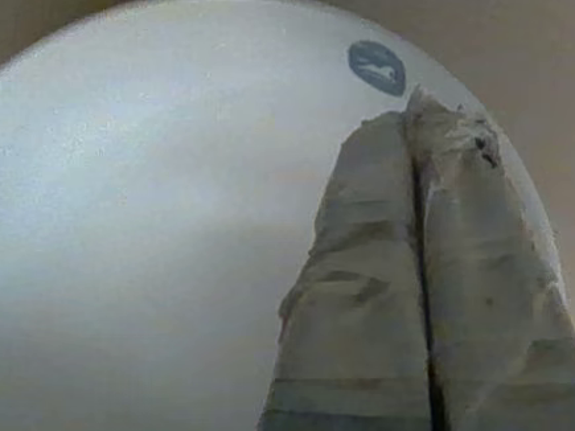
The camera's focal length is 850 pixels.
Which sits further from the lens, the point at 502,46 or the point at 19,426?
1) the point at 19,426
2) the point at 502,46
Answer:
2
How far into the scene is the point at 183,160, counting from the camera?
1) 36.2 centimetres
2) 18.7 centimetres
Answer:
2
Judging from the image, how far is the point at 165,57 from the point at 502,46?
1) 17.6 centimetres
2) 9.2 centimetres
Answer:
2
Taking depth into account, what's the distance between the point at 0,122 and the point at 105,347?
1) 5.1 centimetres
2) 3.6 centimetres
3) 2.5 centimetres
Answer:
1
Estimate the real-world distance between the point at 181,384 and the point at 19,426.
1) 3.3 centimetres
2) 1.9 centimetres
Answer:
1
